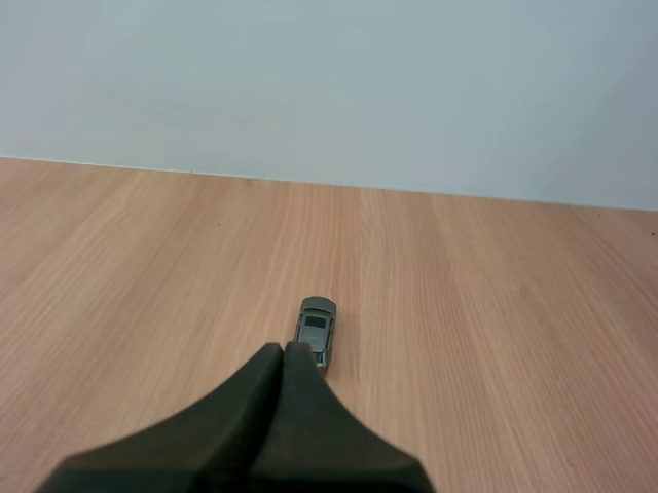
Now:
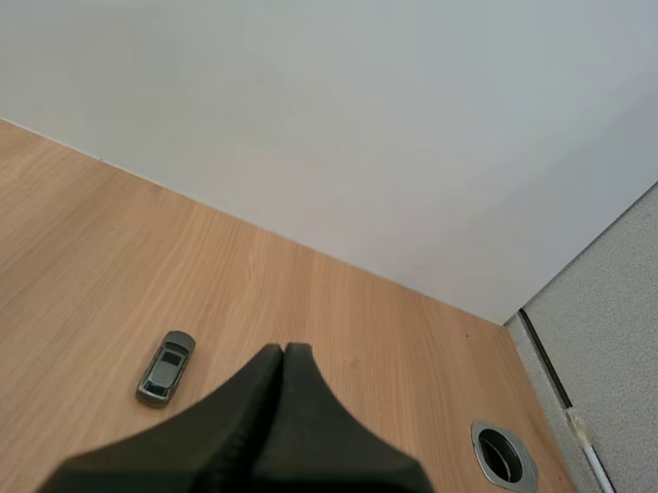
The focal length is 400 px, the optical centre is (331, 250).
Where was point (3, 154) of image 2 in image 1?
[110, 191]
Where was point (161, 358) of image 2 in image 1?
[305, 324]
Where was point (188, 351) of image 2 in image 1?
[331, 313]
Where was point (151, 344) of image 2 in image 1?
[290, 315]
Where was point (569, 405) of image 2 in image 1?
out of view
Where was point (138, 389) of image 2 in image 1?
hidden
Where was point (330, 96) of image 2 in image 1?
[394, 1]
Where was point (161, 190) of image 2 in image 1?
[254, 181]
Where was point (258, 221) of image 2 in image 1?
[358, 181]
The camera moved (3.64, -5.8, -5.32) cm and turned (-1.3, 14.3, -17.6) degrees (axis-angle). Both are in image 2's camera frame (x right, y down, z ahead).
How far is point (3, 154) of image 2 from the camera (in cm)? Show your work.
Match in image 1: (110, 191)
Lens distortion: small
Corrected for the turn = (110, 191) rotated by (1.3, -14.3, 17.6) degrees = (-7, 76)
Shift in y = 76 - 154 = -78 px
Pixels from centre = 76 - 250 = -174 px
Depth = (focal length × move down - pixels from centre × move ahead) / shift = (400 × (-5.8) - (-174) × (-5.32)) / (-78) = (-2320 - 925.68) / (-78) = -3245.68 / (-78) = 41.6 cm
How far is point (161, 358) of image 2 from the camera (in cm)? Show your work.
Match in image 1: (305, 324)
Lens distortion: small
Corrected for the turn = (305, 324) rotated by (1.3, -14.3, 17.6) degrees = (181, 291)
Shift in y = 291 - 358 = -67 px
Pixels from centre = 291 - 250 = 41 px
Depth = (focal length × move down - pixels from centre × move ahead) / shift = (400 × (-5.8) - 41 × (-5.32)) / (-67) = (-2320 - (-218.12)) / (-67) = -2101.88 / (-67) = 31.4 cm
